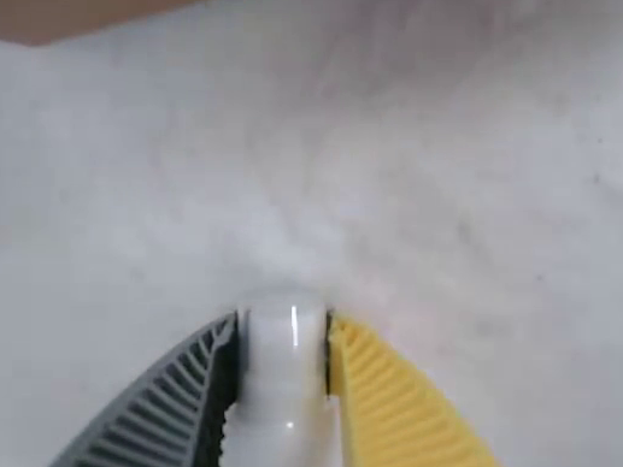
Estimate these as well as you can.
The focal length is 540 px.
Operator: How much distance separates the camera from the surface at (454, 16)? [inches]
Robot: 5.3 in
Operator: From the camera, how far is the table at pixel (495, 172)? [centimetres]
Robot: 14.1 cm
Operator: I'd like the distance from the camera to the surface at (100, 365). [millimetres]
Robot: 158 mm
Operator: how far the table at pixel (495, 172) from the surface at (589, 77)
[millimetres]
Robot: 31 mm
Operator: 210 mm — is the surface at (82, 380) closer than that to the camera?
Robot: yes
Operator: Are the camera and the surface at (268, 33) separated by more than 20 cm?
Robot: no
